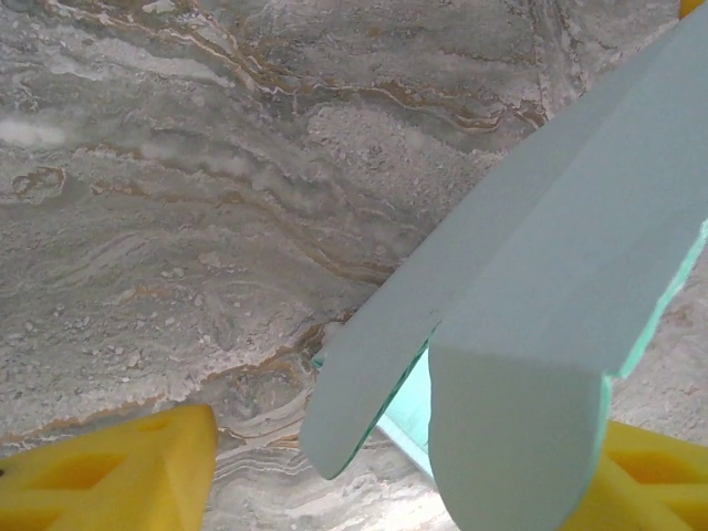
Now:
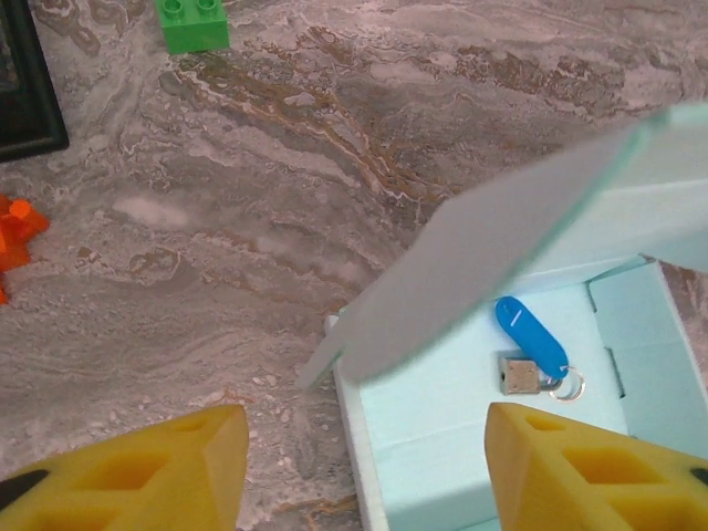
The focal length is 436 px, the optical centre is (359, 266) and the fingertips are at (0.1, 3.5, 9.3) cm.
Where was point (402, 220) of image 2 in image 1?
[280, 113]
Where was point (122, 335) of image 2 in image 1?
[21, 253]
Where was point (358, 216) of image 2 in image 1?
[238, 114]
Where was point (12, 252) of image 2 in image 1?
out of view
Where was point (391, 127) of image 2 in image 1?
[256, 26]
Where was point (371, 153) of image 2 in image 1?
[240, 53]
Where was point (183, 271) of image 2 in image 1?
[71, 186]
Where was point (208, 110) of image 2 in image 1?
[62, 25]
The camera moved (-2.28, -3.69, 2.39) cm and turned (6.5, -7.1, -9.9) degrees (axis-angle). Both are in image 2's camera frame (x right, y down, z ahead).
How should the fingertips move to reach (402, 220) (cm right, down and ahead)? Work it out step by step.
Same point in image 1: (280, 113)
Lens distortion: small
With the camera's turn undone = (280, 113) rotated by (-6.5, 7.1, 9.9) degrees = (358, 162)
Shift in y = 162 - 220 = -58 px
Pixels from centre = 162 - 266 = -104 px
Depth = (focal length × move down - pixels from centre × move ahead) / shift = (436 × (-3.69) - (-104) × 2.39) / (-58) = (-1608.84 - (-248.56)) / (-58) = -1360.28 / (-58) = 23.5 cm
Right of the camera = (x - centre x) × depth / focal length = (402 - 359) × 23.5 / 436 = 2.3 cm
Down from the camera = (y - centre y) × depth / focal length = (220 - 266) × 23.5 / 436 = -2.5 cm
Offset = (right, down, depth) - fingertips = (2.3, -2.5, 23.5) - (0.1, 3.5, 9.3) = (2.2, -6.0, 14.2) cm
Is that point where the fingertips would close? no
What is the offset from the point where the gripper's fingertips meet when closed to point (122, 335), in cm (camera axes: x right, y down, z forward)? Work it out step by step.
Same point in image 1: (21, 253)
Lens distortion: small
With the camera's turn undone = (21, 253) rotated by (-6.5, 7.1, 9.9) degrees = (104, 253)
Shift in y = 253 - 335 = -82 px
Pixels from centre = 253 - 266 = -13 px
Depth = (focal length × move down - pixels from centre × move ahead) / shift = (436 × (-3.69) - (-13) × 2.39) / (-82) = (-1608.84 - (-31.07)) / (-82) = -1577.77 / (-82) = 19.2 cm
Right of the camera = (x - centre x) × depth / focal length = (122 - 359) × 19.2 / 436 = -10.4 cm
Down from the camera = (y - centre y) × depth / focal length = (335 - 266) × 19.2 / 436 = 3.0 cm
Offset = (right, down, depth) - fingertips = (-10.4, 3.0, 19.2) - (0.1, 3.5, 9.3) = (-10.5, -0.5, 9.9) cm
Is that point where the fingertips would close? no
